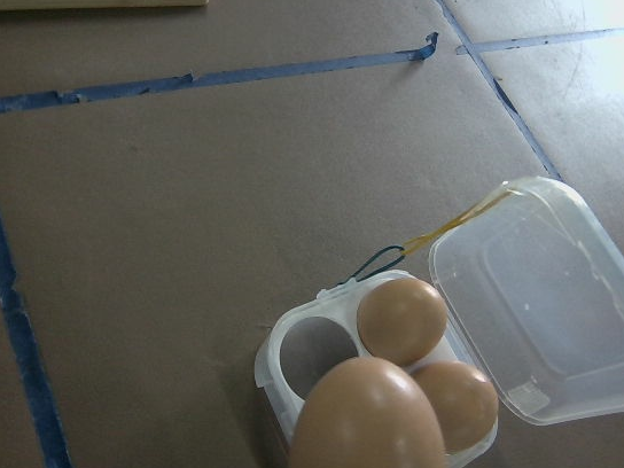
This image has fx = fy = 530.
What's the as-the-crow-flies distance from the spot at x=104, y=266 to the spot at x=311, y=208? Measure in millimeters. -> Straight line: 126 mm.
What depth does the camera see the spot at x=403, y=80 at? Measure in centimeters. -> Depth: 42.6 cm.
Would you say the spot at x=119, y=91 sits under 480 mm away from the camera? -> Yes
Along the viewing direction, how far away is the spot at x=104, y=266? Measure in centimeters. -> 27.5 cm from the camera.
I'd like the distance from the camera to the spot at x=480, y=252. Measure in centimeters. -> Approximately 28.4 cm.
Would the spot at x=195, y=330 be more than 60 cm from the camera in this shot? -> No
